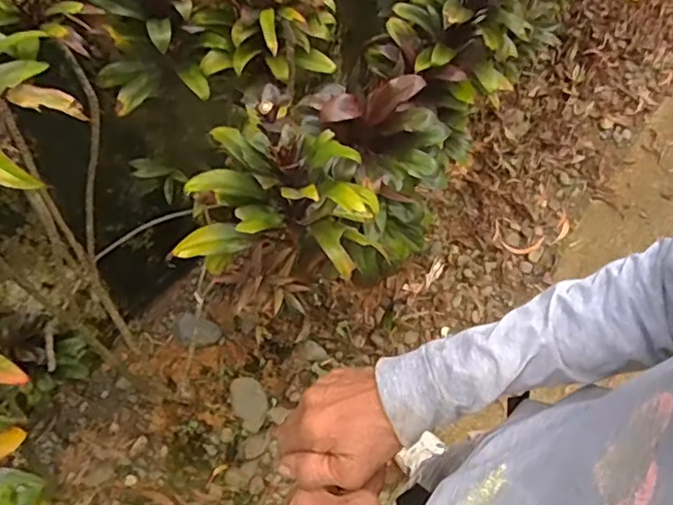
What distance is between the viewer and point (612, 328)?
0.392 meters

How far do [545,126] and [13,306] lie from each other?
5.348 feet

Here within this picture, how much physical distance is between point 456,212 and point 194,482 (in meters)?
0.970

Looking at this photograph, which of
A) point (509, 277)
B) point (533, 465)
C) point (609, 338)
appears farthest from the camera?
point (509, 277)

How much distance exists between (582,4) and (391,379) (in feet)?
7.565

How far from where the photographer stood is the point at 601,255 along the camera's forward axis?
5.513ft

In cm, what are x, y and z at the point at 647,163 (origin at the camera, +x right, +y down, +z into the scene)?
(111.5, -31.8, 192.0)

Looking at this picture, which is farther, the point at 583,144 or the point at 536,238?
the point at 583,144

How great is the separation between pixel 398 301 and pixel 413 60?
839 mm

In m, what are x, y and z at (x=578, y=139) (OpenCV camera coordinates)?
(0.864, -0.402, 1.941)

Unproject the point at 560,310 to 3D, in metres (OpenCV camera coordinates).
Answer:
(0.168, 0.043, 0.410)

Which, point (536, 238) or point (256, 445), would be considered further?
point (536, 238)

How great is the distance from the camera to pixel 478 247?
5.337 feet

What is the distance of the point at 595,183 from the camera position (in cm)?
184.1

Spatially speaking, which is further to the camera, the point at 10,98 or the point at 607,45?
the point at 607,45

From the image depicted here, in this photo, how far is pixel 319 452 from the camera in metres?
0.429

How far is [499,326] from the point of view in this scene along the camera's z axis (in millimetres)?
430

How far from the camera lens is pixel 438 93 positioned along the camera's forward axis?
2.569 feet

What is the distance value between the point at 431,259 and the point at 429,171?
871 mm

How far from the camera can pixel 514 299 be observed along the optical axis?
5.173 feet

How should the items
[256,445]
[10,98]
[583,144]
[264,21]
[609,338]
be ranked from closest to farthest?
[609,338]
[10,98]
[264,21]
[256,445]
[583,144]

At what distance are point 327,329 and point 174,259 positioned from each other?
0.895 meters

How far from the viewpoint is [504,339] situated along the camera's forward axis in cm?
42.3
